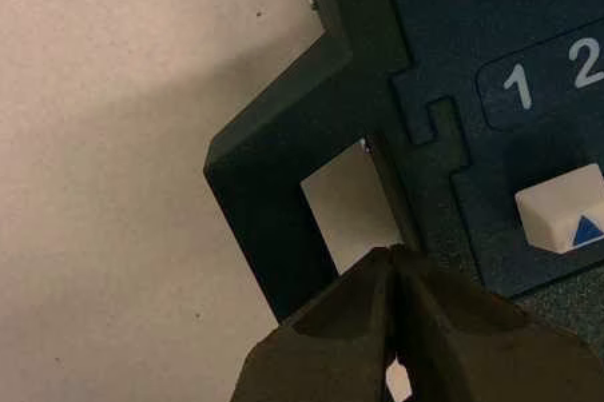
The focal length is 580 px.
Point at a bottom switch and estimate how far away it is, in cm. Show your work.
Location: (567, 209)
Edge pixels: (554, 177), (579, 246)
Span in the image = √((579 - 554)² + (246 - 177)²) = 73 px
Physical span ≈ 1.5 cm
Distance = focal length · physical span / span in the image = 580 · 1.5 / 73 = 11.9 cm
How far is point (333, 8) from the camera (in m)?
0.110
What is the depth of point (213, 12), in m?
0.185
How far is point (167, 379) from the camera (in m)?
0.233
